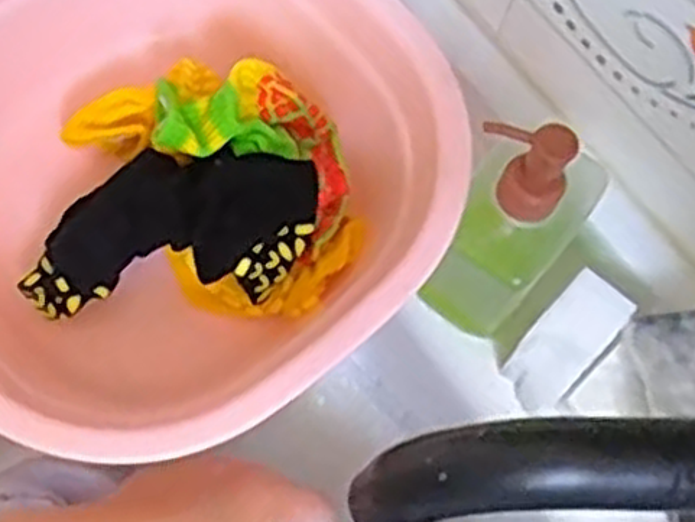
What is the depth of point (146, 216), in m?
0.47
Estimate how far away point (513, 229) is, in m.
0.43
